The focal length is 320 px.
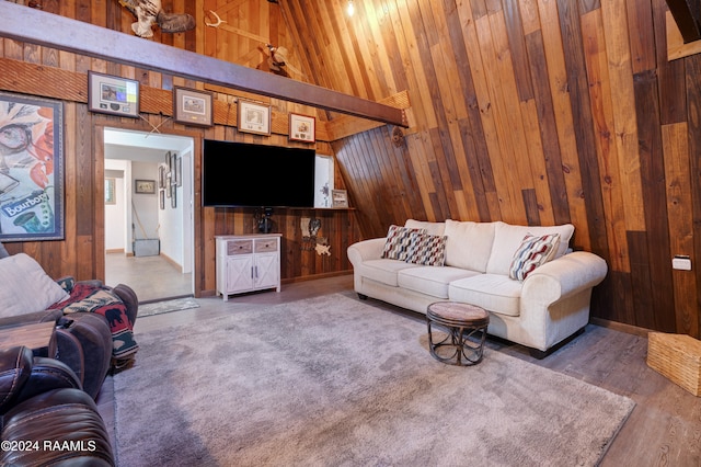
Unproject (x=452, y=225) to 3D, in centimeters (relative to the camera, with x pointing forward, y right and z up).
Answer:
(383, 121, 10)

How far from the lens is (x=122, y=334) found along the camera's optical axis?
2.13 m

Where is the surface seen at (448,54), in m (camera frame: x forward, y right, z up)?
(2.97, 0.90, 1.64)

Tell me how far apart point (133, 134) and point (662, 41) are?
4963 millimetres

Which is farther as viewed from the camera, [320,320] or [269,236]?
[269,236]

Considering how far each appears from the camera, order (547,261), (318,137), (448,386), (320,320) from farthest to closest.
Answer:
(318,137) > (320,320) > (547,261) > (448,386)

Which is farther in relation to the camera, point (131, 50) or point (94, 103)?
point (94, 103)

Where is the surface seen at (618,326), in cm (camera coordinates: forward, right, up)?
(295, 243, -84)

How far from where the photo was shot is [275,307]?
12.0 ft

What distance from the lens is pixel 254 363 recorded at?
2309mm

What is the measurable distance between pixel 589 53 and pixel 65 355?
369 cm

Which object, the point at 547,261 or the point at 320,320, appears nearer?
the point at 547,261

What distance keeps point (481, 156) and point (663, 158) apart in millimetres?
1368

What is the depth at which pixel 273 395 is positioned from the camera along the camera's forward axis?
75.5 inches

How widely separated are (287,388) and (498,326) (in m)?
1.74

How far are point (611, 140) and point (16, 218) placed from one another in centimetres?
510

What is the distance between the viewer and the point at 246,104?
4156mm

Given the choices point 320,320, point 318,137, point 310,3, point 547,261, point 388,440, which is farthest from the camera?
point 318,137

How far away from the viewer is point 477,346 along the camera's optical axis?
8.50 feet

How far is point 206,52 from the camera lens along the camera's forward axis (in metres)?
3.90

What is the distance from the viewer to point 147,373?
215 cm

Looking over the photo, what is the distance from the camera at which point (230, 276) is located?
3945 mm

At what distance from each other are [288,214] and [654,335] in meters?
4.09
